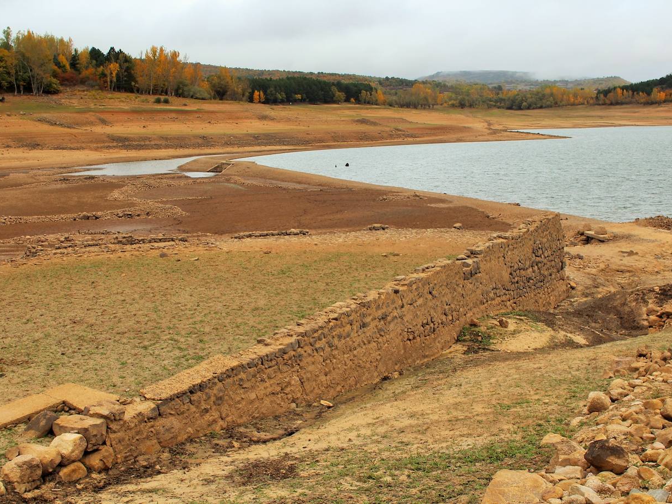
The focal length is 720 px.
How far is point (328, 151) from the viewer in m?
65.0

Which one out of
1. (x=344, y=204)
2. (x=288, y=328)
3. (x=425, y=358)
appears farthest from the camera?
(x=344, y=204)

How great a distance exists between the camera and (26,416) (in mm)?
7286

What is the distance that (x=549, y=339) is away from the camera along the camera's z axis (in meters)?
12.1

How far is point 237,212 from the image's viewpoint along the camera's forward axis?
26.2 meters

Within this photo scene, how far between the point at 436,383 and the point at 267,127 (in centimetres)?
6567

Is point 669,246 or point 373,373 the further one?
point 669,246

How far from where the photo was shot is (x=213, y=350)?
9.75 m

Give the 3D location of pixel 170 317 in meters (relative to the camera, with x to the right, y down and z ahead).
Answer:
(-2.61, 1.03, 11.40)

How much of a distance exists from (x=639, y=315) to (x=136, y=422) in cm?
1068

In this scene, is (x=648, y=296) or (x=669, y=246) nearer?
(x=648, y=296)

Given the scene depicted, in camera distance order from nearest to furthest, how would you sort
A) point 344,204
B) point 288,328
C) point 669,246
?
point 288,328, point 669,246, point 344,204

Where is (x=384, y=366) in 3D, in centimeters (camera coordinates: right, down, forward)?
(70, 167, 1039)

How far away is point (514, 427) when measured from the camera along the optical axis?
6901 millimetres

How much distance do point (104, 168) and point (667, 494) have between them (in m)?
45.0

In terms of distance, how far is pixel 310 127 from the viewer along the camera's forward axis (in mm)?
74995

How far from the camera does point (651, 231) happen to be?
22781 millimetres

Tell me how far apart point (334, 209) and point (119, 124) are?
44.1 metres

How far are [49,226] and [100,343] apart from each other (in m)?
14.0

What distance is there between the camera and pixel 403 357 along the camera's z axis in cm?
1077

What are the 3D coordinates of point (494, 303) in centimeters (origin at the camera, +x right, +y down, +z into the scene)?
(294, 95, 1324)

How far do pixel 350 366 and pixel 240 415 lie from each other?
6.75 feet

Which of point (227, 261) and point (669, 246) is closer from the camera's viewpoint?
point (227, 261)
